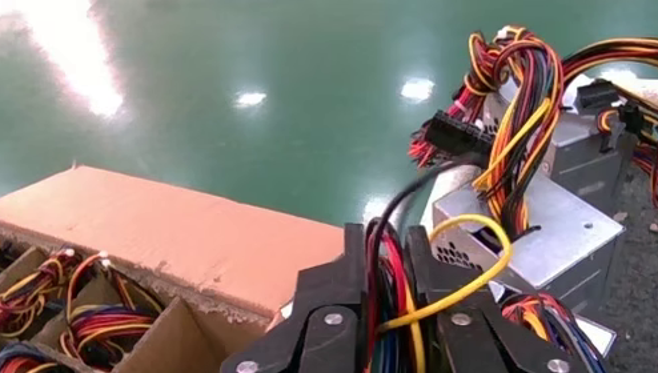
In camera coordinates, the surface at (305, 77) has a depth of 2.64 m.
Between the surface at (562, 4) and the surface at (390, 152), the more distant from the lens is the surface at (562, 4).
In camera coordinates, the surface at (393, 27) has a depth of 2.84 m.
The camera is separated from the surface at (97, 15) by 3.67 m.
In terms of distance to the camera, between the surface at (329, 68) and the surface at (76, 269) the larger belongs to the surface at (329, 68).
